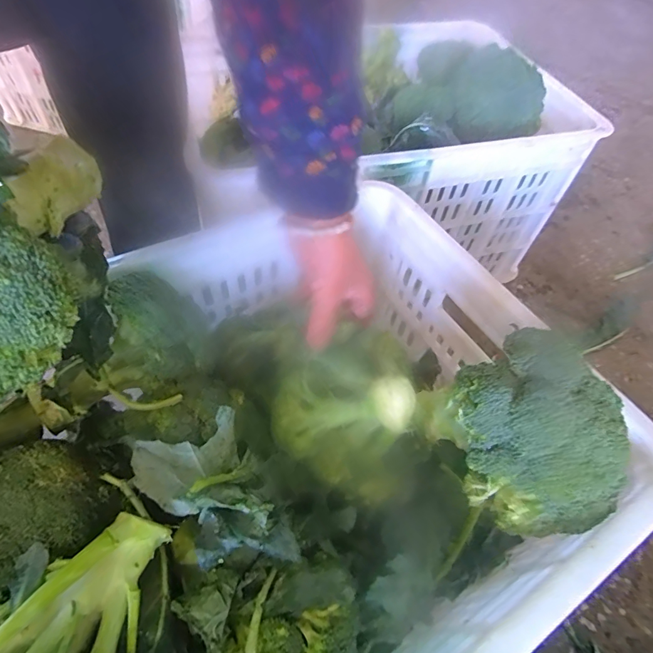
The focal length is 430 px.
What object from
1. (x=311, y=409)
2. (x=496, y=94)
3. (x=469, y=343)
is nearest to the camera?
(x=311, y=409)

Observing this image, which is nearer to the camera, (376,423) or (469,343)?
(376,423)

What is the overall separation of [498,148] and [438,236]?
0.194 m

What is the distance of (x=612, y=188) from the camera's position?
997 millimetres

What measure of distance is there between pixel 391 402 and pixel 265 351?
14.7 cm

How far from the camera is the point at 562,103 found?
0.605 m

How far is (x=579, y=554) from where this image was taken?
0.237 meters

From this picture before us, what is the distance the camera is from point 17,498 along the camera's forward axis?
0.263m

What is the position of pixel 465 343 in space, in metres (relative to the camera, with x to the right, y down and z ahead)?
(0.135, 0.017, 0.419)

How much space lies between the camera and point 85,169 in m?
0.278

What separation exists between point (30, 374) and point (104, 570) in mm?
117

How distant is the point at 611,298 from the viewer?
789mm

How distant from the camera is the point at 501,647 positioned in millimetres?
210

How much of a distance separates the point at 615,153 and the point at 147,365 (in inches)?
48.29

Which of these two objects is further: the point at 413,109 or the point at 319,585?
the point at 413,109

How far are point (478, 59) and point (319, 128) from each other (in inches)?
17.79

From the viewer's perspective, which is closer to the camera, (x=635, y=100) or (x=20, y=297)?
(x=20, y=297)

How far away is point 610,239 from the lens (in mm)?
890

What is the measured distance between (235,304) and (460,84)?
1.449ft

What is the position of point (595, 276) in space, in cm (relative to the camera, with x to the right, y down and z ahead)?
(50.9, -9.4, 81.8)

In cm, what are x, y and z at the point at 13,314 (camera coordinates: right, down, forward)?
(-13.2, -0.5, 18.2)

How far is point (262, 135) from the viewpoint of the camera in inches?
11.48

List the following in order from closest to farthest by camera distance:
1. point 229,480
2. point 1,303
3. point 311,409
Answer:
point 1,303, point 229,480, point 311,409
